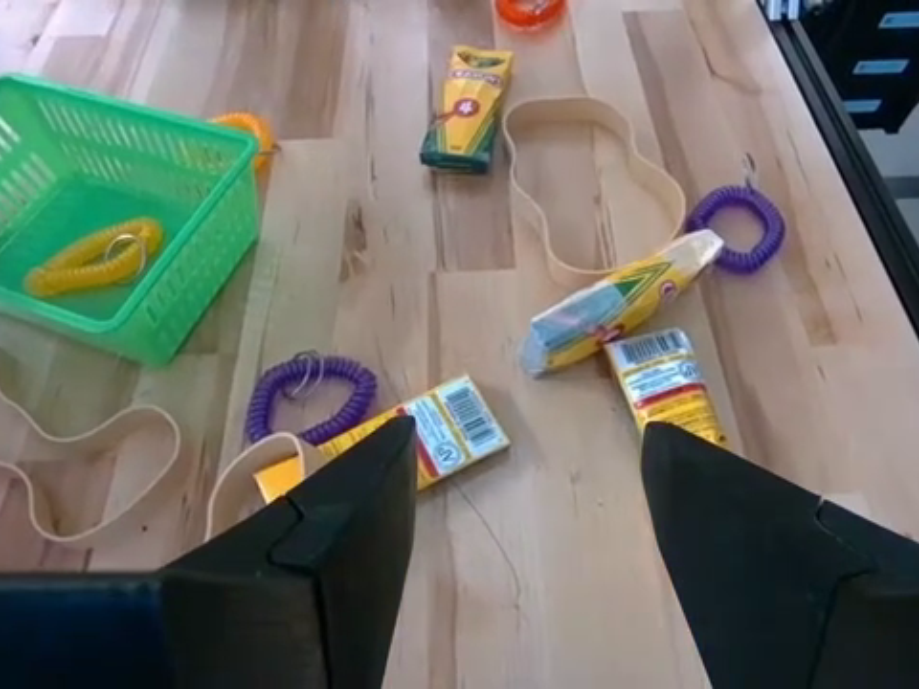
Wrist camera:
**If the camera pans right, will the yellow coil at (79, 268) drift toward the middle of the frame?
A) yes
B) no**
B) no

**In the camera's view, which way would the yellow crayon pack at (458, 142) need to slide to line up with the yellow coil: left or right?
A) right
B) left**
B) left

